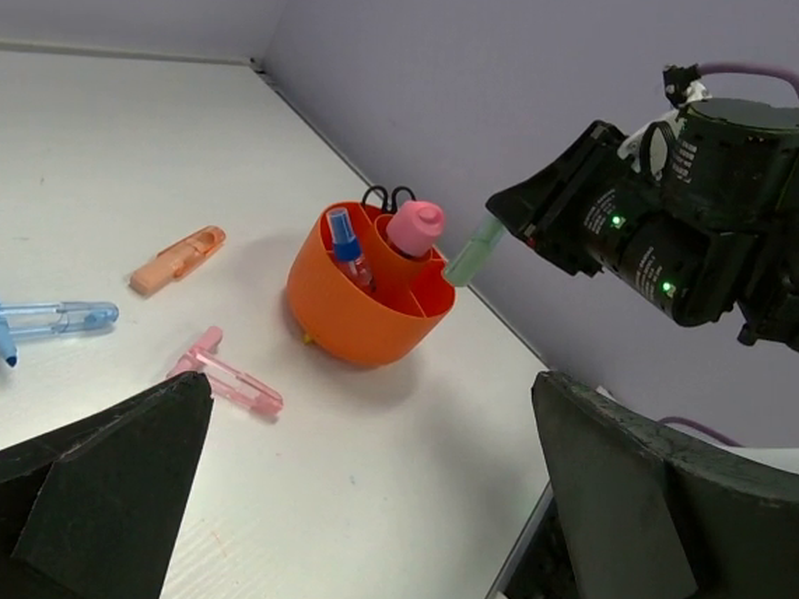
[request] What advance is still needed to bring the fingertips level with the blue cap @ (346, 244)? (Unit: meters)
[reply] 0.247
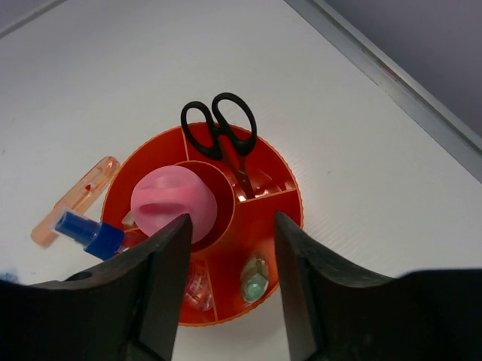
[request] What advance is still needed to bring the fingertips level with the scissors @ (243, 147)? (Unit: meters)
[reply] 0.085
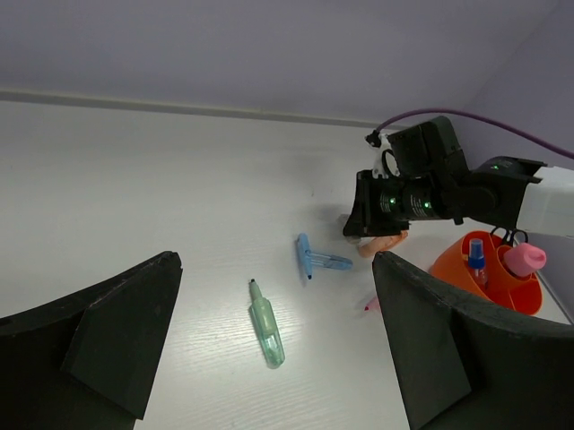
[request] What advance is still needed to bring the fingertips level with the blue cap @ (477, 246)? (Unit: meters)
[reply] 0.197
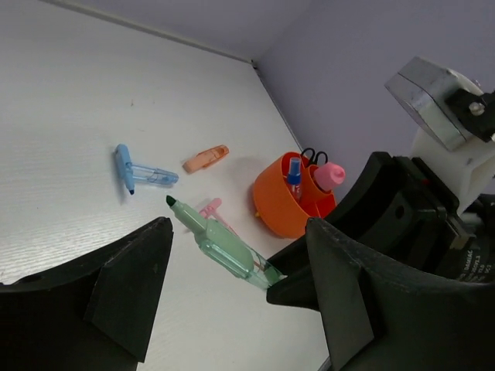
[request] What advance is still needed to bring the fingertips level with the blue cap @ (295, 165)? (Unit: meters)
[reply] 0.245
